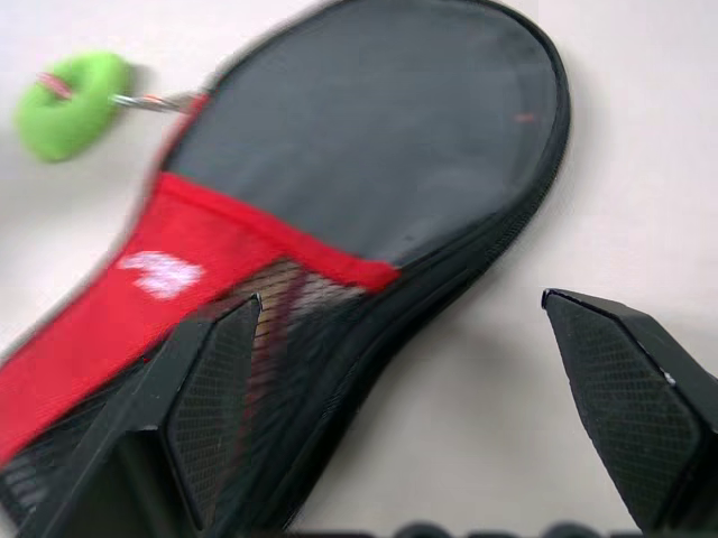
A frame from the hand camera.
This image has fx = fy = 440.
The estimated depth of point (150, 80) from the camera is 28.9 cm.
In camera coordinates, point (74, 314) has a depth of 17.1 cm.
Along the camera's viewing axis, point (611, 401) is 7.7 cm out.
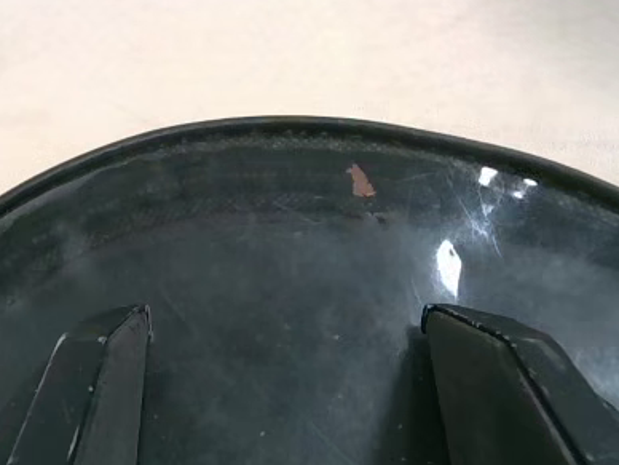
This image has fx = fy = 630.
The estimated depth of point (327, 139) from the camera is 13.8 cm.
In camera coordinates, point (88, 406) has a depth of 6.5 cm.
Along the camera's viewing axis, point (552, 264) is 12.2 cm out.
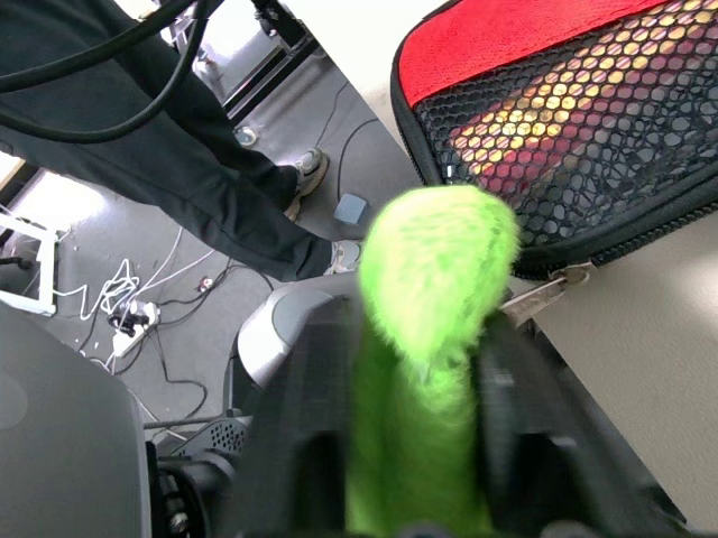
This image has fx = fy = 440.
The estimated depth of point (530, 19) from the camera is 14.5 cm.
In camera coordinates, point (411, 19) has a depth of 21.5 cm.
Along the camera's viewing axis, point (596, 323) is 13.4 cm out.
